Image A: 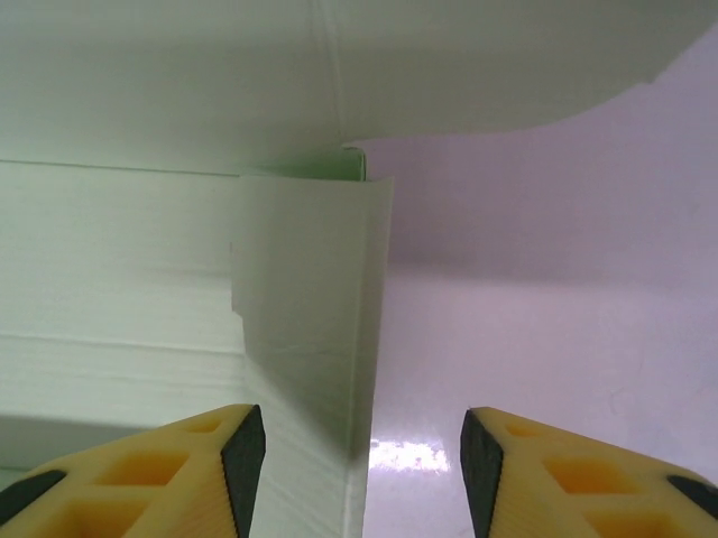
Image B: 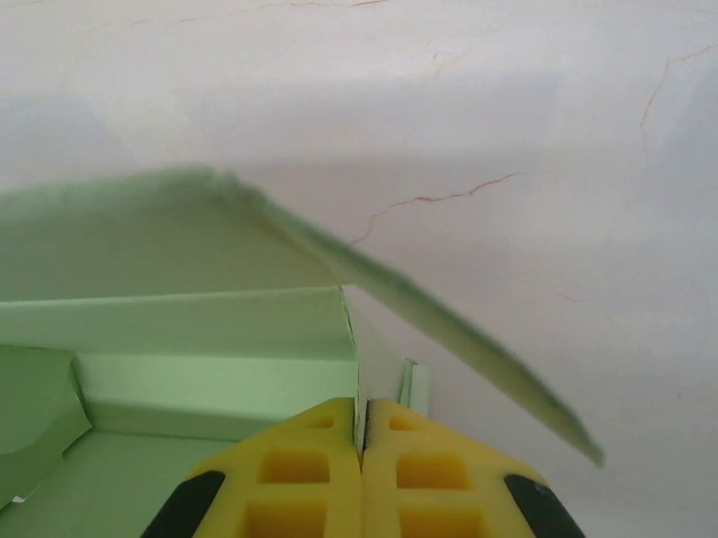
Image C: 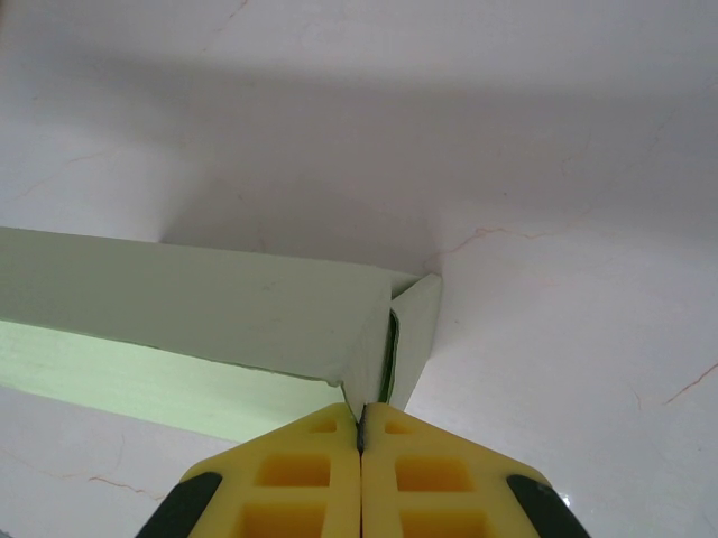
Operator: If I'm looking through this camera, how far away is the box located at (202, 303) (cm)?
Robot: I'd estimate 10.9 centimeters.
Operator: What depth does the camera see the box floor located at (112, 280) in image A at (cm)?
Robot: Looks like 13.3 centimeters.
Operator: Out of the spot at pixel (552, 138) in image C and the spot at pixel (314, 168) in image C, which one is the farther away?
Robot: The spot at pixel (314, 168) in image C sits farther back.
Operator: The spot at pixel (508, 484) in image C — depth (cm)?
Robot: Depth: 6.1 centimeters.
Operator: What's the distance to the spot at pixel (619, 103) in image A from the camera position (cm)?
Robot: I'd say 11.8 centimeters.
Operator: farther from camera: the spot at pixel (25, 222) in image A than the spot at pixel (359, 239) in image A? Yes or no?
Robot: yes
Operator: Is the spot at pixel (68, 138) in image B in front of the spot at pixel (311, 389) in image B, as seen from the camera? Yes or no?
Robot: no
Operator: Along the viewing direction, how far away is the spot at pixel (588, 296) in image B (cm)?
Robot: 18.3 centimeters.
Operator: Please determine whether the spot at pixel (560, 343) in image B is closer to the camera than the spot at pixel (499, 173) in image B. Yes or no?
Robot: yes
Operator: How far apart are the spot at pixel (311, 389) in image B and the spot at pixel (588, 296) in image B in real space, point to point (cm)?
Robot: About 12.3 centimeters.
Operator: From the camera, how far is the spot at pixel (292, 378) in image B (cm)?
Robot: Its depth is about 18.8 centimeters.
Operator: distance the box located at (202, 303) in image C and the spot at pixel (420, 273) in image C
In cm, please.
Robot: approx 11.6 centimeters
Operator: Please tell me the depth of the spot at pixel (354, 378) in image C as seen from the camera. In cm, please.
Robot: 9.1 centimeters from the camera.
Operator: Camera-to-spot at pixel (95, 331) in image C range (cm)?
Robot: Looks like 10.2 centimeters.
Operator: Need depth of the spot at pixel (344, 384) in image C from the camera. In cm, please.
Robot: Somewhere near 8.6 centimeters.
